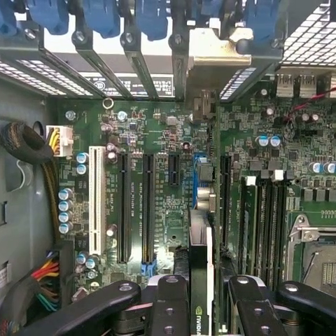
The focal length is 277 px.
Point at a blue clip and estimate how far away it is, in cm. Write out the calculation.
Pixel: (152, 14)
Opposite edges: (136, 20), (167, 20)
Apparent size = 167 - 136 = 31 px
Physical size ~ 1.2 cm
Distance from the camera = focal length * physical size / apparent size = 277 * 1.2 / 31 = 10.7 cm
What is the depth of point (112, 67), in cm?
14.2
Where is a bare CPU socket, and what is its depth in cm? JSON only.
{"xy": [330, 259], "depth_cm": 23.3}
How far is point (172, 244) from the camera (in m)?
0.232
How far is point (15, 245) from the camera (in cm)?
18.2
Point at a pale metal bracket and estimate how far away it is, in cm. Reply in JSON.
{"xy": [211, 59], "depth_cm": 11.8}
